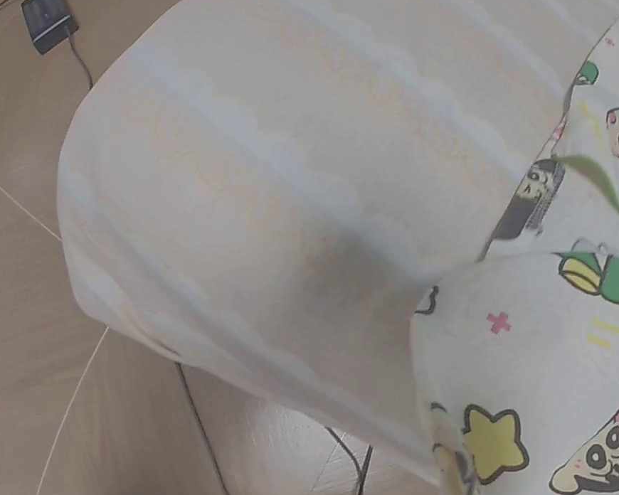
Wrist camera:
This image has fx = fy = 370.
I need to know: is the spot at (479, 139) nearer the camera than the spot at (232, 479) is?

Yes.

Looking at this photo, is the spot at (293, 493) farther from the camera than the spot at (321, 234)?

Yes.

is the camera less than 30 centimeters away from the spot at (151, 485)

No.

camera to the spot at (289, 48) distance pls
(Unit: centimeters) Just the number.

18.3

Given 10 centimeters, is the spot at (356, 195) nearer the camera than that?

No.

